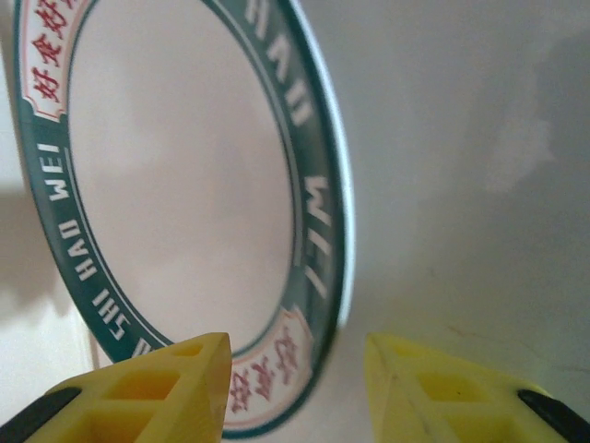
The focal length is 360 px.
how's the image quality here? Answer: dim and a bit blurry
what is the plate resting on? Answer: a pale, whitish-grey surface
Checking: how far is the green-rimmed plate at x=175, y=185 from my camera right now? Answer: 119 millimetres
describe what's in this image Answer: A wrist or hand-held gripper with yellow fingers is close to a plate with a patterned rim carrying lettering and red Chinese characters, on a pale surface.
